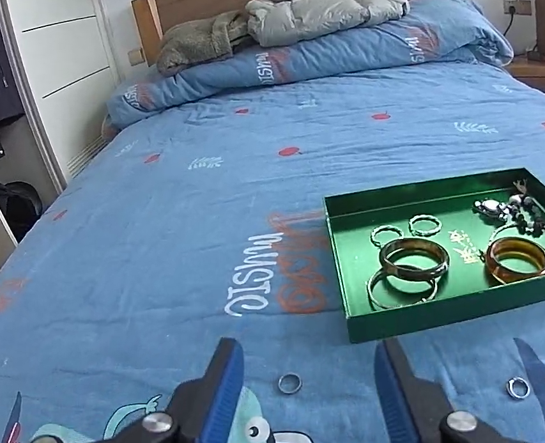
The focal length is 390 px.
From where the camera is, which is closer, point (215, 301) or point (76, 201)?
point (215, 301)

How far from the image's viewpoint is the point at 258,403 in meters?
0.315

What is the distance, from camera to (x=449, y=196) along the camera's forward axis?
0.499m

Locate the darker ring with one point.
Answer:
(288, 381)

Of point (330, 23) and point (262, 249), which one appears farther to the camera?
point (330, 23)

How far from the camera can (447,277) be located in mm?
377

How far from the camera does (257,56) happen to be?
1.329 m

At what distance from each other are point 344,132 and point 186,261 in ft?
1.524

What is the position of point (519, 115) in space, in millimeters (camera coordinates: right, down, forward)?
(552, -252, 742)

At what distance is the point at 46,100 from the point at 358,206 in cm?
142.6

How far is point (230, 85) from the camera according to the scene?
136.8 cm

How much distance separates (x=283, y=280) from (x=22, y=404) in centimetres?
36.0

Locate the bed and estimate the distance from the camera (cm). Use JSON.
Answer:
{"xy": [188, 261], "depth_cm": 52.0}

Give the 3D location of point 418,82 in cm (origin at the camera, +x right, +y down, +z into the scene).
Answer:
(43.3, -43.1, 108.4)

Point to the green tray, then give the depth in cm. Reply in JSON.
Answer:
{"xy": [475, 309], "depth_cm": 31.9}

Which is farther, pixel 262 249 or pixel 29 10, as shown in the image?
pixel 29 10

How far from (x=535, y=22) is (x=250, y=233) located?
203.1 centimetres

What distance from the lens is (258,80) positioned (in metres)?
1.344

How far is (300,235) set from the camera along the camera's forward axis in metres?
0.509

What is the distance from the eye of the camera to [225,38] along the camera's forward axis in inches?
52.00
